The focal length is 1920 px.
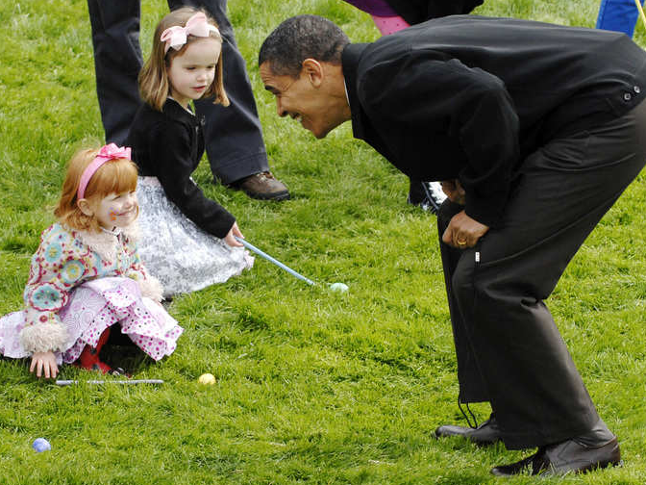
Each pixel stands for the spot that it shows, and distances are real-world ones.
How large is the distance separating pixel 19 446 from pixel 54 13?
354 inches

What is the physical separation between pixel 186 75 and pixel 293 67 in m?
3.04

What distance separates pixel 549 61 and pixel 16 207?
6052 millimetres

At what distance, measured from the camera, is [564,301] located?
9.85 meters

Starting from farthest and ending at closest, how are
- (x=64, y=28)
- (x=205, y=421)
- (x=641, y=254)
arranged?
(x=64, y=28)
(x=641, y=254)
(x=205, y=421)

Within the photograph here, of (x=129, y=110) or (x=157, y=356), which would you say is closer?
(x=157, y=356)

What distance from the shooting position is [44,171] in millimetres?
12425

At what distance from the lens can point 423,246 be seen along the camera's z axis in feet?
36.2

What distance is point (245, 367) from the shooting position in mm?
8618

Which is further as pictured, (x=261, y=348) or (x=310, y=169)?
(x=310, y=169)

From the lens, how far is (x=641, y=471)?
6.84m

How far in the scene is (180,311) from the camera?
31.8 ft

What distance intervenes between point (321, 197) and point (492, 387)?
570 cm

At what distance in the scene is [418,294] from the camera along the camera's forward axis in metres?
9.96

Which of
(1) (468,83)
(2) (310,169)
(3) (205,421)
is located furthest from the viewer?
(2) (310,169)

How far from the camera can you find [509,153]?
601 cm

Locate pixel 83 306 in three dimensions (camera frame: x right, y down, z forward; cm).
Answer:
(-105, 28, 838)

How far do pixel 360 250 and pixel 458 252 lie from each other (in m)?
3.77

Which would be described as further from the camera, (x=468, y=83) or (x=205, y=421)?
(x=205, y=421)

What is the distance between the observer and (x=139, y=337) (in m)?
8.53

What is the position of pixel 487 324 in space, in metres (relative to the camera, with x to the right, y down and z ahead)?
(0.55, 0.28, 6.45)

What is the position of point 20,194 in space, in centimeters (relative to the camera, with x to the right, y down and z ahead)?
(-186, -29, 1185)

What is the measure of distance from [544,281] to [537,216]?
27 centimetres
